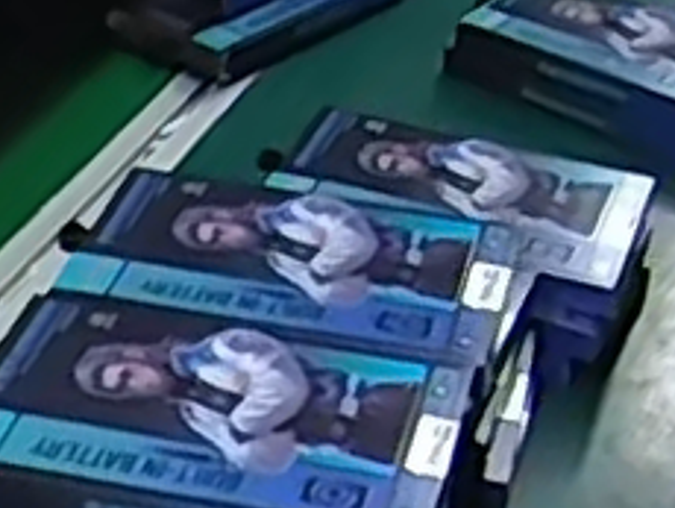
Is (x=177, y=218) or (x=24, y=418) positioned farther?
(x=177, y=218)

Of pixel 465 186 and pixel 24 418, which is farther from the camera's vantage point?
pixel 465 186

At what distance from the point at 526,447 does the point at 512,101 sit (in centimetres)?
30.1

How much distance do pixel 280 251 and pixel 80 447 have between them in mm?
129

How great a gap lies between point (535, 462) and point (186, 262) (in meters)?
0.163

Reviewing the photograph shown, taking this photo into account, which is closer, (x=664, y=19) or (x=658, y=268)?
(x=658, y=268)

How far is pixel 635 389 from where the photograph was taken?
71.7 centimetres

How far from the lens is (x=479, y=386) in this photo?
597 millimetres

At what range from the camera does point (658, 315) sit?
76.4 cm

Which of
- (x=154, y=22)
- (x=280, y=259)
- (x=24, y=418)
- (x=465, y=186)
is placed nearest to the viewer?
(x=24, y=418)

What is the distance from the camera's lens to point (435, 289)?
0.626 m

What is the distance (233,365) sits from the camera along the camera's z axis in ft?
1.898

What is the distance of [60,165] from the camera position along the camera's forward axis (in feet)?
3.241

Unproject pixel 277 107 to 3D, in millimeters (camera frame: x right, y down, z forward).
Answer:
(-34, -84, 939)

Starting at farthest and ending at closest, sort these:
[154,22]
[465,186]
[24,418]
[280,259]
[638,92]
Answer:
[154,22], [638,92], [465,186], [280,259], [24,418]

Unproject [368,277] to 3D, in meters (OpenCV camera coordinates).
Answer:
(0.012, 0.009, 0.624)

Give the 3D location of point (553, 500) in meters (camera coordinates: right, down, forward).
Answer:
(0.086, 0.098, 0.652)

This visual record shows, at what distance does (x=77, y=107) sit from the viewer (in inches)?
38.94

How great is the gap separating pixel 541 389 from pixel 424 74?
0.993ft

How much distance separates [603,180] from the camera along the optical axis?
74.1 centimetres

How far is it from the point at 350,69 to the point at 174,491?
457 millimetres

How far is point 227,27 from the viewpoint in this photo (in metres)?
0.934

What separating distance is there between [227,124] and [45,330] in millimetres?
366
